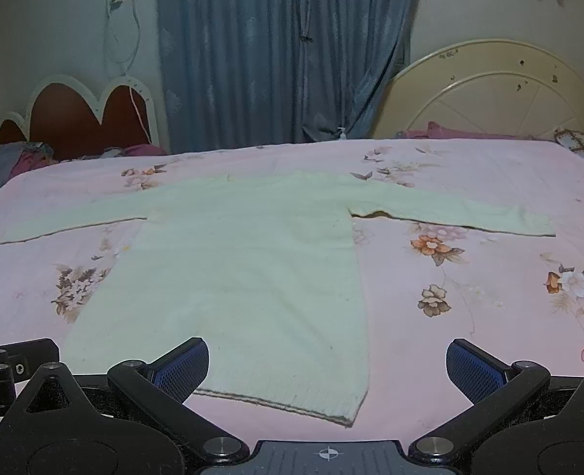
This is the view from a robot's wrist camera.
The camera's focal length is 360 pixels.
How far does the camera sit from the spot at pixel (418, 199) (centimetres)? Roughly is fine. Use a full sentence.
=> The spot at pixel (418, 199) is at a depth of 65 centimetres.
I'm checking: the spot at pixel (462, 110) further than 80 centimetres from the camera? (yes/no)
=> Yes
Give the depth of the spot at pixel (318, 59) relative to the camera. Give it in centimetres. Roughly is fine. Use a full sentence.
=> The picture puts the spot at pixel (318, 59) at a depth of 179 centimetres.
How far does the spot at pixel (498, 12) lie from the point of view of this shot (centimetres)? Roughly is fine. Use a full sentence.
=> In this image, the depth of the spot at pixel (498, 12) is roughly 154 centimetres.
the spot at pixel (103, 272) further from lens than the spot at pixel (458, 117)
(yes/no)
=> No
